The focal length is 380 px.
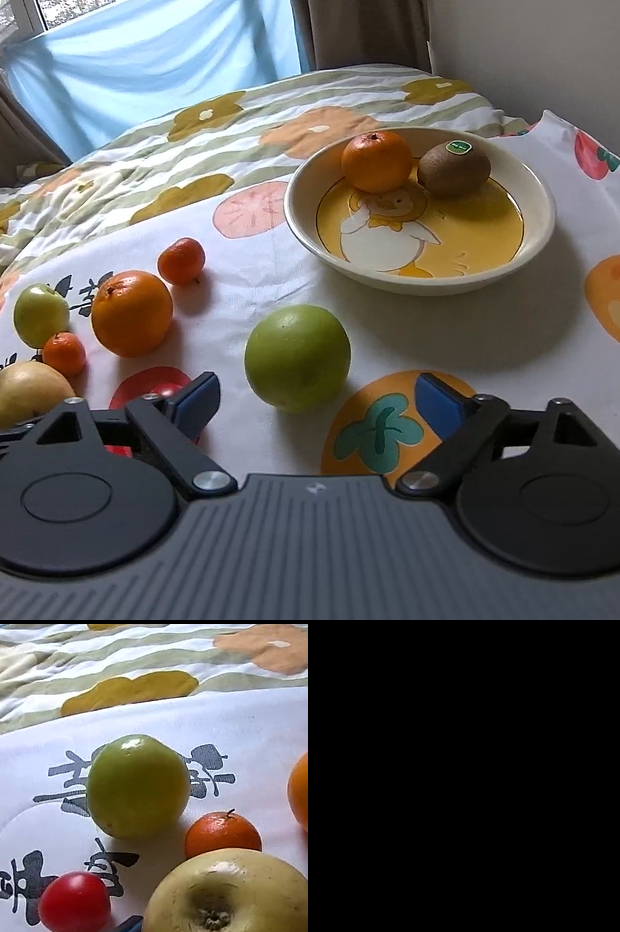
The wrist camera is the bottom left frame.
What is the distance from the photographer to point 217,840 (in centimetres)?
17.1

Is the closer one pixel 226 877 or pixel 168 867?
pixel 226 877

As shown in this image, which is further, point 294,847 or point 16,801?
point 16,801

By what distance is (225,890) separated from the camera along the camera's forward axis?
113mm

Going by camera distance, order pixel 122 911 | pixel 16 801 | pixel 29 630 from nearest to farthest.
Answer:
pixel 122 911, pixel 16 801, pixel 29 630

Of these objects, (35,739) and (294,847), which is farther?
(35,739)

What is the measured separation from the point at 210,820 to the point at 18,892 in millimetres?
112

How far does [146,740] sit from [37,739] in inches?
5.34

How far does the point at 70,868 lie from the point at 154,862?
4.7 cm

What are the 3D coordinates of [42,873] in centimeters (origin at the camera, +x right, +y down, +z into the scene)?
(-6.4, 5.1, 20.3)

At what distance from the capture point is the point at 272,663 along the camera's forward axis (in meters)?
0.744

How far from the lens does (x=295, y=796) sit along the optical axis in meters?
0.186

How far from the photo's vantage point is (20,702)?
0.760 m

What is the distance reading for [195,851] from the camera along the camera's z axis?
17.3 cm

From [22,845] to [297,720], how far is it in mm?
218

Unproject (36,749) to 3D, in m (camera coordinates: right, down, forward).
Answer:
(-0.093, -0.024, 0.291)

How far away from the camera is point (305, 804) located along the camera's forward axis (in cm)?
18.0

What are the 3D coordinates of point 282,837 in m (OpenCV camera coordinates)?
(0.071, 0.033, 0.201)

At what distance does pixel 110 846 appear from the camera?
21.2 cm

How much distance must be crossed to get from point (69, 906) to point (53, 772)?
0.407 feet

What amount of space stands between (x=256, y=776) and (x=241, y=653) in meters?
0.614

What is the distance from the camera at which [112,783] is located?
188mm

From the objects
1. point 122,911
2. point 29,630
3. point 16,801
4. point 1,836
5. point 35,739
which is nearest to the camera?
point 122,911
